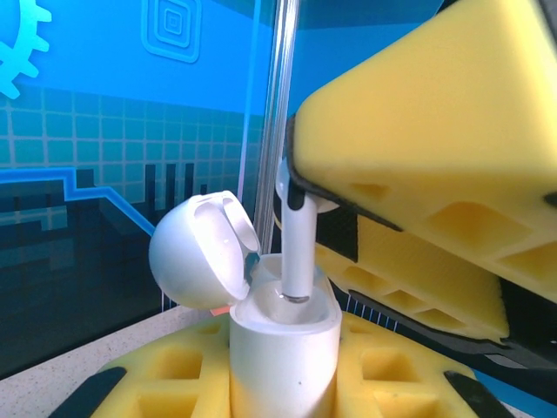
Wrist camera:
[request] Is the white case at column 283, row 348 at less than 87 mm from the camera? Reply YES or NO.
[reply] YES
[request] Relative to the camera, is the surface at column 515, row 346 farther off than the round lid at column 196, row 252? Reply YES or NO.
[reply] YES
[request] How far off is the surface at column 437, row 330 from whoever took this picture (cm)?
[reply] Approximately 9.0 cm.
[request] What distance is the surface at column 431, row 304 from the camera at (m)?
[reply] That's 0.078 m.
